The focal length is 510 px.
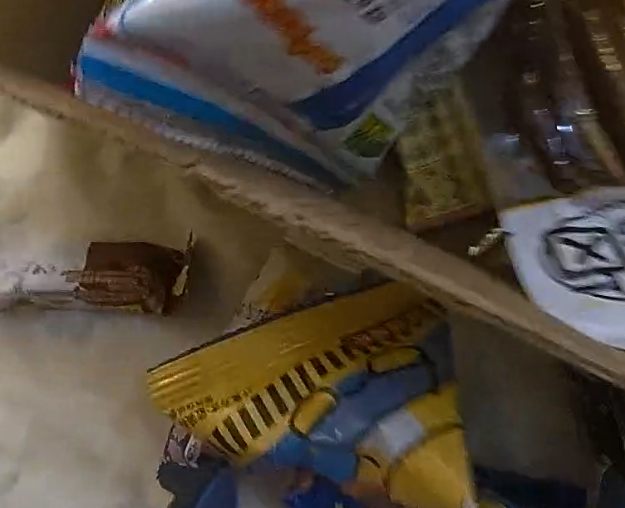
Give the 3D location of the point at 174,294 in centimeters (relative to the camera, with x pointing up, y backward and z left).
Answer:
(-1.1, -14.8, 4.1)

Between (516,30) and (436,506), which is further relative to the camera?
(516,30)

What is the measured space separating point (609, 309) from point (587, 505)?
2.47 inches

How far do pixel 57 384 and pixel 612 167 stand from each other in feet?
0.564

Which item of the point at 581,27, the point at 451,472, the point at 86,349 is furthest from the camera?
the point at 86,349

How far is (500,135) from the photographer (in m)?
0.123

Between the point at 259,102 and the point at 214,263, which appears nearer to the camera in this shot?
the point at 259,102

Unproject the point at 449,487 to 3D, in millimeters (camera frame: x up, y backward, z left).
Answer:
(-45, -90, -26)

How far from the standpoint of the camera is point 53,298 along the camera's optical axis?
0.146 metres

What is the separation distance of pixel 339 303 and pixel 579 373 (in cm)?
7.8

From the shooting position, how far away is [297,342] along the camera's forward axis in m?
0.110

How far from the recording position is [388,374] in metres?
0.104

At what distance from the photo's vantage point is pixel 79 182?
0.171 meters

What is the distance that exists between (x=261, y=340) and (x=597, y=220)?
80 mm

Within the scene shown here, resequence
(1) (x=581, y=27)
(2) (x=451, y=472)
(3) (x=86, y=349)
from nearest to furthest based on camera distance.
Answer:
(2) (x=451, y=472), (1) (x=581, y=27), (3) (x=86, y=349)

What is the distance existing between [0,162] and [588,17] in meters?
0.210

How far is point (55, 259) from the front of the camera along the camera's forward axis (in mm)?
152

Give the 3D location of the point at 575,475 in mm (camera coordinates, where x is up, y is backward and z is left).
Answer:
(-64, -125, -75)

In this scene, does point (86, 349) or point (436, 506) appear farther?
point (86, 349)

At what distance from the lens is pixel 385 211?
0.515ft

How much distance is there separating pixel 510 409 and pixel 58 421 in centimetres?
14.1

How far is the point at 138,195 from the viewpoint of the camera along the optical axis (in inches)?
6.59

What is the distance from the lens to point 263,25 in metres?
0.077
